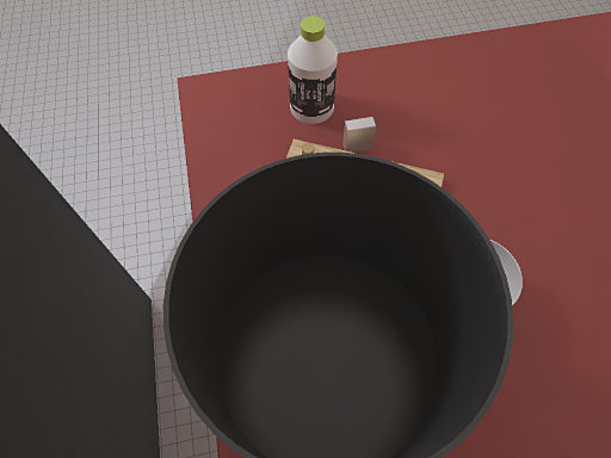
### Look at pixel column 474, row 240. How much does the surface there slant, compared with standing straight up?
0 deg

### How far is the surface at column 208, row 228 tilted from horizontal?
90 deg

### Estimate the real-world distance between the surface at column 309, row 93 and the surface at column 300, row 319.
11.9 inches

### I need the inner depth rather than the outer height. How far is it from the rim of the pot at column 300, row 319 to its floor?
7.8 inches

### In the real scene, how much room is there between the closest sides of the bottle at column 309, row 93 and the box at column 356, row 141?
2.0 inches

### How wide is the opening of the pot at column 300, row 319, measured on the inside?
9.9 inches

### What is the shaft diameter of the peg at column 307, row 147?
0.6 inches

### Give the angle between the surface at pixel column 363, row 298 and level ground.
0 deg

